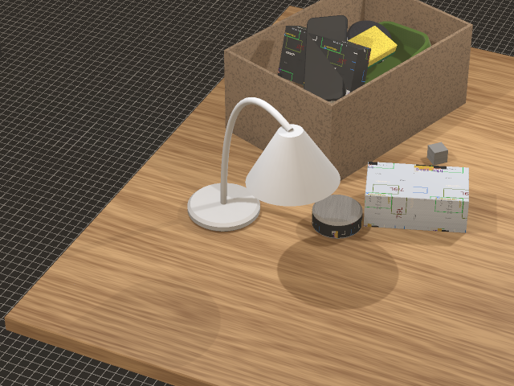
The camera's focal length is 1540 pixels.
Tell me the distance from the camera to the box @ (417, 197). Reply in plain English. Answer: The box @ (417, 197) appears at a camera distance of 2.56 m.
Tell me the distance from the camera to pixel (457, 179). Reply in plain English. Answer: Pixel (457, 179) appears at a camera distance of 2.60 m.
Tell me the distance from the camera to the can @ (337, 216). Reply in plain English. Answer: The can @ (337, 216) appears at a camera distance of 2.57 m.
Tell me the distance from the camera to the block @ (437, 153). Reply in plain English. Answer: The block @ (437, 153) appears at a camera distance of 2.74 m.
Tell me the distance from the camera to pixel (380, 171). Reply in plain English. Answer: Pixel (380, 171) appears at a camera distance of 2.62 m.
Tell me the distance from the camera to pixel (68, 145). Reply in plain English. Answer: Pixel (68, 145) appears at a camera distance of 4.10 m.
